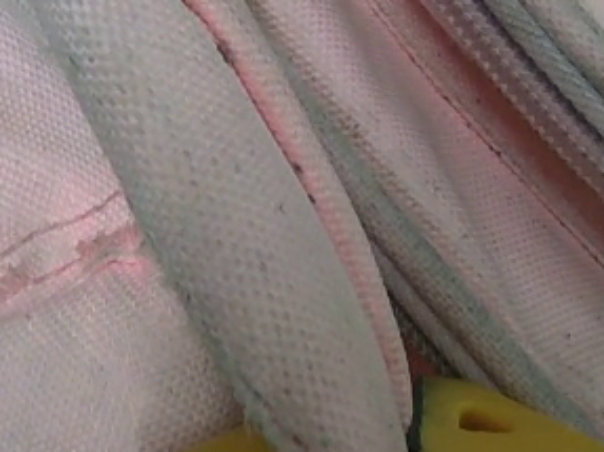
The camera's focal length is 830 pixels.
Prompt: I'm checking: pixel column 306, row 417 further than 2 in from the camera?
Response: Yes.

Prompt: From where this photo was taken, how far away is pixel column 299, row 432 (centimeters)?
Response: Approx. 6.7 cm.

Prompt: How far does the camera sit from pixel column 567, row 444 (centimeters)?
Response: Approx. 7.6 cm.

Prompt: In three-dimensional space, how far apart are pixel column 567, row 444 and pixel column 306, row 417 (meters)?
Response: Approx. 0.026 m.

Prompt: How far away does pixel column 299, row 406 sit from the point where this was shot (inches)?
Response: Approx. 2.6 in.

